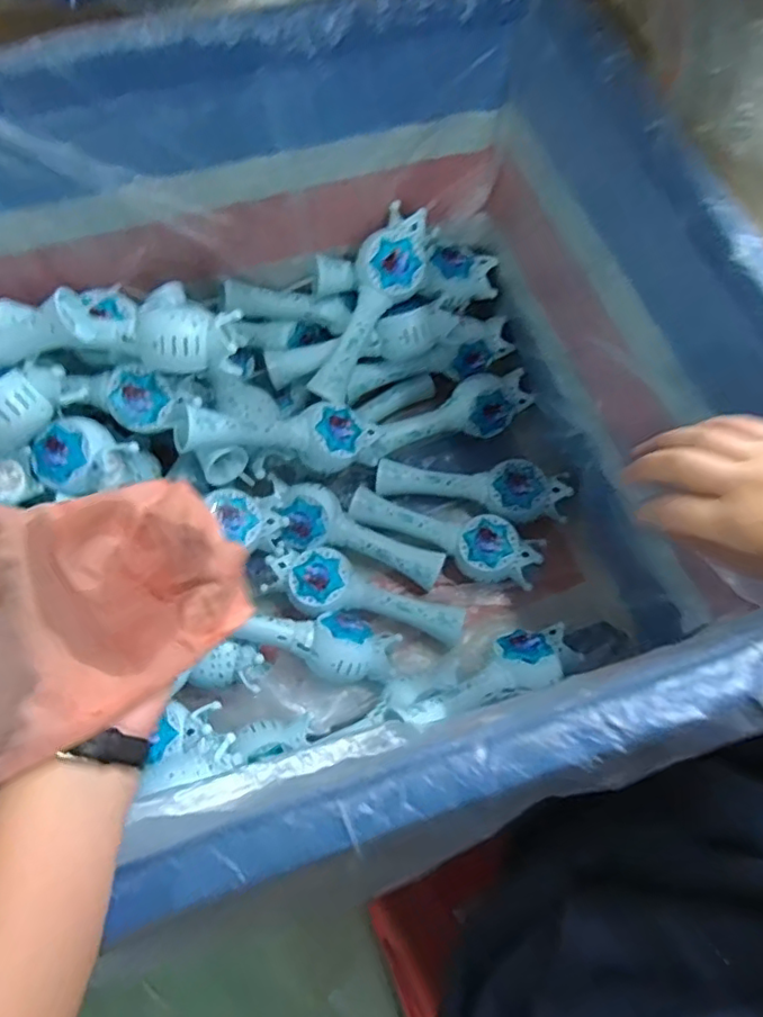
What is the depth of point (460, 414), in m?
0.770
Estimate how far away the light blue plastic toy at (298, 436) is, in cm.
70.3
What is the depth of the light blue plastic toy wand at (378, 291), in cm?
73.5
